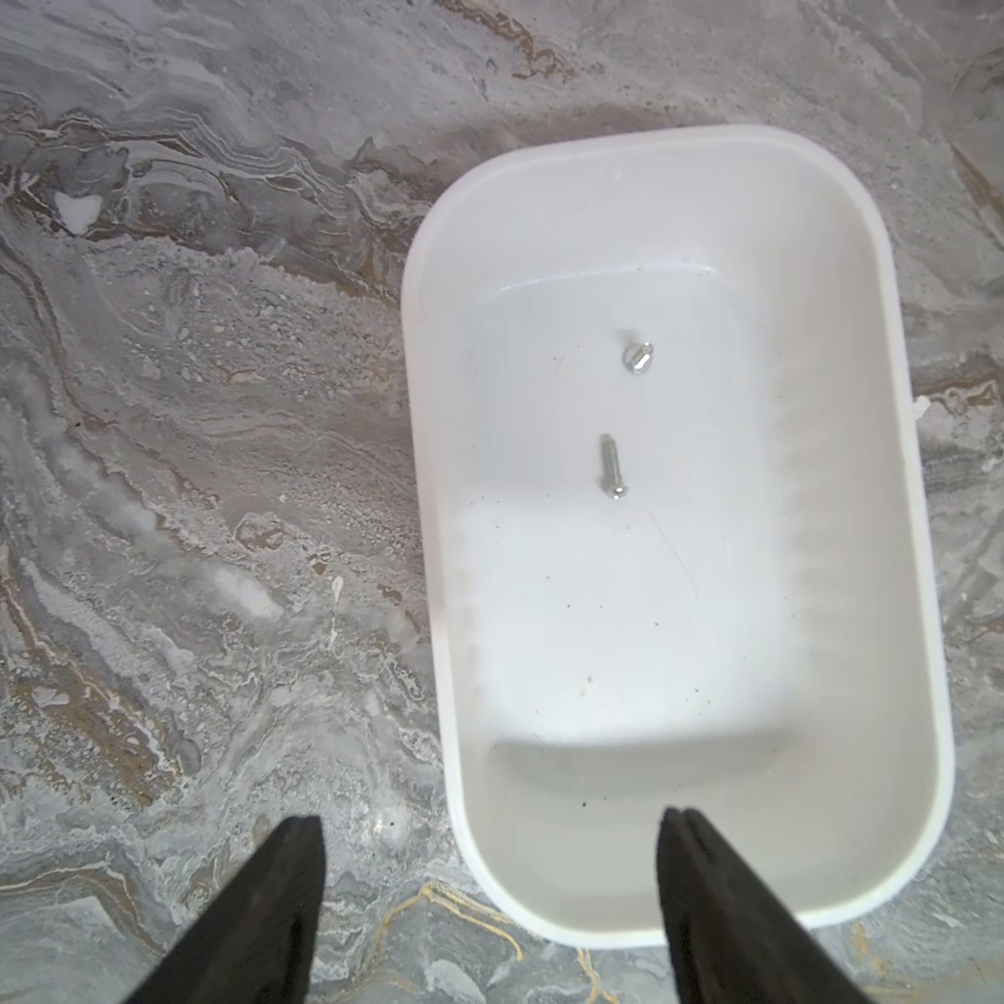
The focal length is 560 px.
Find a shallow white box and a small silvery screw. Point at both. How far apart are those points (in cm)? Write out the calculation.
Shallow white box: pixel (685, 642), depth ≈ 23.8 cm
Small silvery screw: pixel (607, 441), depth ≈ 24.1 cm
Difference in the image plane ≈ 8.6 cm
Depth difference = 24.1 − 23.8 = 0.3 cm
Straight-line distance = √(difference in the image plane² + depth difference²) = √(8.6² + 0.3²) = 8.6 cm
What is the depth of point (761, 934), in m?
0.07
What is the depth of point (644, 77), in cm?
24.9
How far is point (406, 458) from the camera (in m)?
0.24
